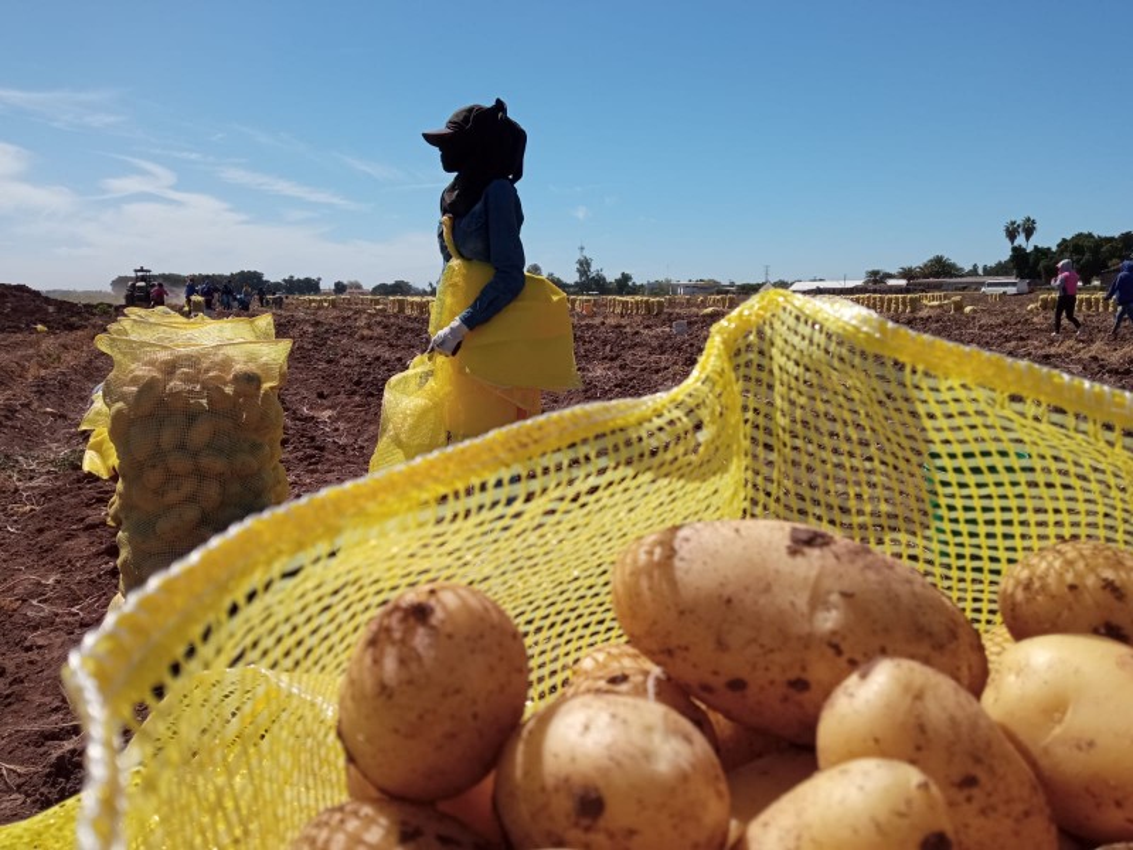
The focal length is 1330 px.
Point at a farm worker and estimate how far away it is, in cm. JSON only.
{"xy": [480, 303], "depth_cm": 407.9}
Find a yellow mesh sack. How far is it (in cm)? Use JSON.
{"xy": [191, 442], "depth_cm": 421.3}
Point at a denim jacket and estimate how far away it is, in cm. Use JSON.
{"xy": [492, 248], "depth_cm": 410.3}
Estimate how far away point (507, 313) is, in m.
4.143
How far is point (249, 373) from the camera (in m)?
4.353
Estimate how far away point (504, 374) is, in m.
4.149
